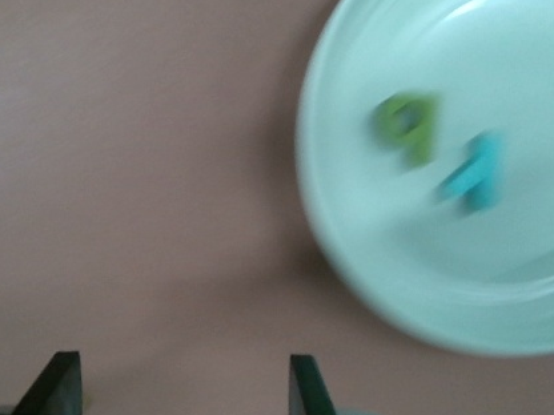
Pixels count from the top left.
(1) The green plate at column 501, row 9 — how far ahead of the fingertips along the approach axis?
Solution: 7.6 cm
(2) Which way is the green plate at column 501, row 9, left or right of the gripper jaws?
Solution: right
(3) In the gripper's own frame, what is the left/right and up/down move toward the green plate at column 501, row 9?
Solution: 13.5 cm to the right, 13.2 cm up
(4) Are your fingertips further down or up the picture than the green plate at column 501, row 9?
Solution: down
